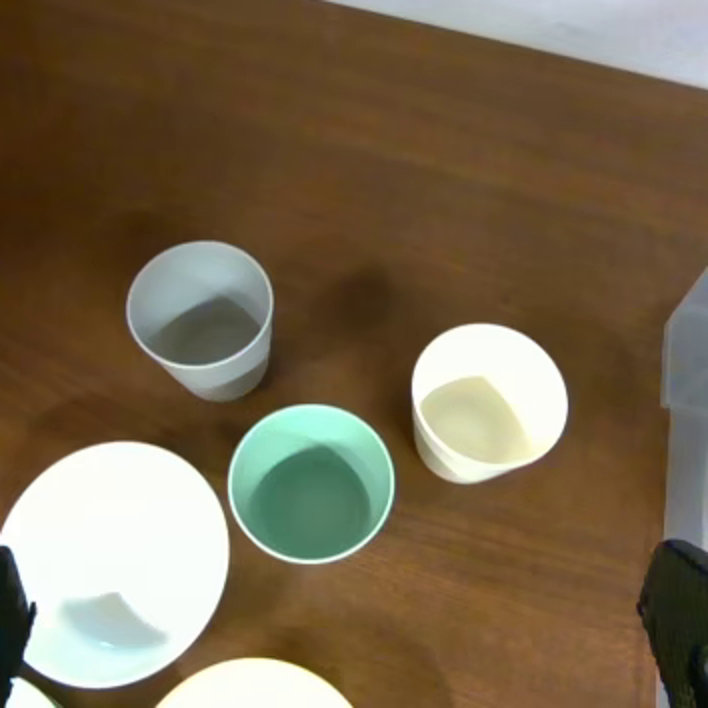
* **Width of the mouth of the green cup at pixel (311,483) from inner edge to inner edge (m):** 0.071
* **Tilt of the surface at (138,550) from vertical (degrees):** 81
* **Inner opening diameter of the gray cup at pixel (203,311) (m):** 0.071
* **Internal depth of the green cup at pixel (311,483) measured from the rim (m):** 0.076
